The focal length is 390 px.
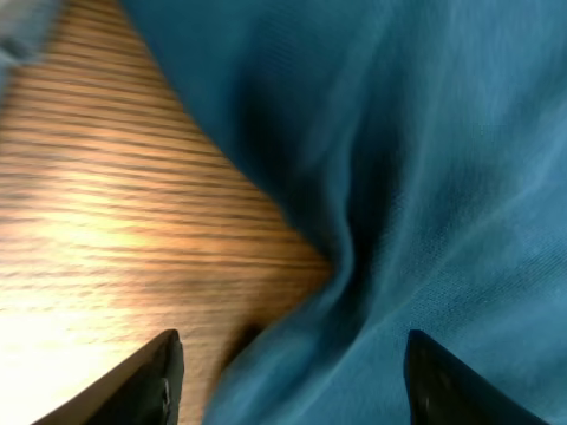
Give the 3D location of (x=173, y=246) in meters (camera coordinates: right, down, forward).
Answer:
(-0.032, 0.010, 0.113)

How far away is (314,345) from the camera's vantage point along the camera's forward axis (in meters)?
0.13

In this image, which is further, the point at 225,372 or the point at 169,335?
the point at 225,372

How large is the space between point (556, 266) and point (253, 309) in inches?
4.81

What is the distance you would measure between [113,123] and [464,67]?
0.357 feet

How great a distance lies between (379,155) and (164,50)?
69 mm

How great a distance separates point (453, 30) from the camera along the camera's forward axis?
11.8cm

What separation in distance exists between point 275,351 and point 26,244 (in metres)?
0.08

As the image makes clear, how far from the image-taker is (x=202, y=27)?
0.10 m

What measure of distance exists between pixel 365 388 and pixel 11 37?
150 mm

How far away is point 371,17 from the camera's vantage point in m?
0.11

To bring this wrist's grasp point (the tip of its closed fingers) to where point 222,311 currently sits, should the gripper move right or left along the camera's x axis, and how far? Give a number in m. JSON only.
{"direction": "left", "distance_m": 0.022}

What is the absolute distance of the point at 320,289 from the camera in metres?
0.13

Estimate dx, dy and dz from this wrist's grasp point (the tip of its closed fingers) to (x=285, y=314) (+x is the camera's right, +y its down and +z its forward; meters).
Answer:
(-0.002, 0.000, 0.032)

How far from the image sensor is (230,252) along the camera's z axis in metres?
0.12

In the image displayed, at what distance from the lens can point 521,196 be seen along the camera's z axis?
0.447ft

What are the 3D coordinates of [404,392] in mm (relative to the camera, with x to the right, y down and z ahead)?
(46, 69, 144)

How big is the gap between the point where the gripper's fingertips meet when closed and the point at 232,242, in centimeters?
3.8

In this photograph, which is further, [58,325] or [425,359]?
[58,325]

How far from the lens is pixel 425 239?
0.13 metres

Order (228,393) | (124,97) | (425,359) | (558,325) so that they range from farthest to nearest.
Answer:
(558,325)
(228,393)
(124,97)
(425,359)

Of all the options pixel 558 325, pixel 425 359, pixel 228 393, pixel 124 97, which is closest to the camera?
pixel 425 359

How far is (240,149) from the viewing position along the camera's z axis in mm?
112

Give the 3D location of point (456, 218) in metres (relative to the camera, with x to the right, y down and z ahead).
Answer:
(0.061, 0.002, 0.132)

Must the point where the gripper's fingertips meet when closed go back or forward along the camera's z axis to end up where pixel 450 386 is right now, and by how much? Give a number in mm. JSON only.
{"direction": "back", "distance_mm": 28}

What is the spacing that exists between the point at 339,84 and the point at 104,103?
0.214ft

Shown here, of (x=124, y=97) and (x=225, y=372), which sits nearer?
(x=124, y=97)
